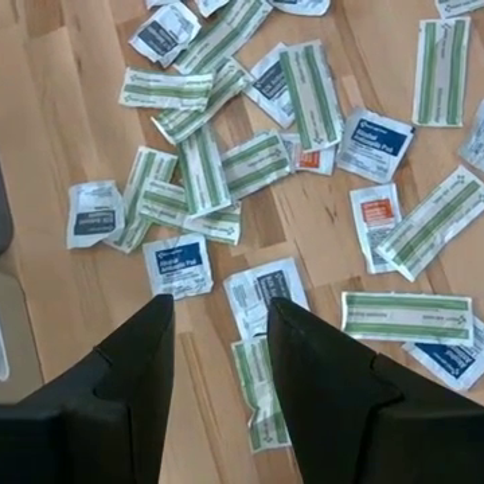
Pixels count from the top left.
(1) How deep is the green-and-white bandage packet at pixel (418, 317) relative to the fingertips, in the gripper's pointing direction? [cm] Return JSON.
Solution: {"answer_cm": 17.4}
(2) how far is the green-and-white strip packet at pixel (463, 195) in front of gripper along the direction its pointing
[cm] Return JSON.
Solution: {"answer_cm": 20.9}
